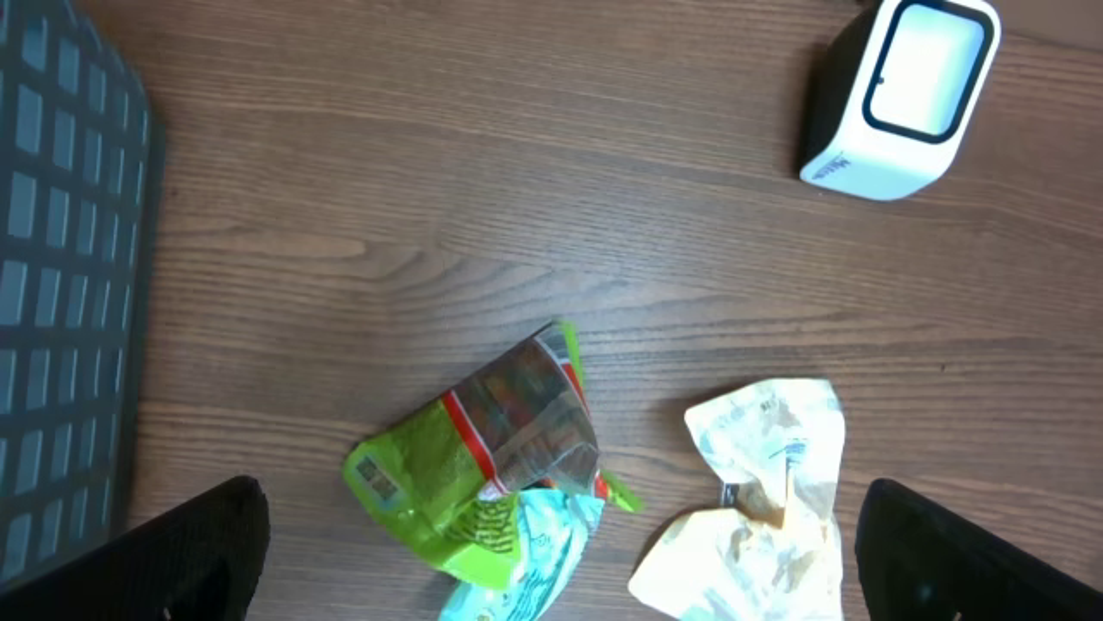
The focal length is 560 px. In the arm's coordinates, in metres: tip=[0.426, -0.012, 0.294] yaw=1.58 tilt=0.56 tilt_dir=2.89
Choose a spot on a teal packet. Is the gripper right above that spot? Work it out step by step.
Teal packet: pixel (557, 516)
Spot straight below the gripper: (484, 399)
Offset right in the picture ≈ 0.044 m
Offset up in the picture ≈ -0.069 m
Picture right, in the arm's axes = (cos(yaw), sin(yaw)) = (cos(1.58), sin(1.58)) = (-0.009, 1.000)
Picture up, in the arm's axes = (-sin(yaw), cos(yaw)) = (-1.000, -0.009)
Move = offset right · picture right + offset up · picture up = 0.044 · (-0.009, 1.000) + (-0.069) · (-1.000, -0.009) = (0.069, 0.045) m
Target = tip + move = (0.426, -0.012) + (0.069, 0.045) = (0.495, 0.033) m
Distance to move = √(0.069² + 0.045²) = 0.082 m
Lined up (within 0.02 m)? 0.082 ≥ 0.02, so no
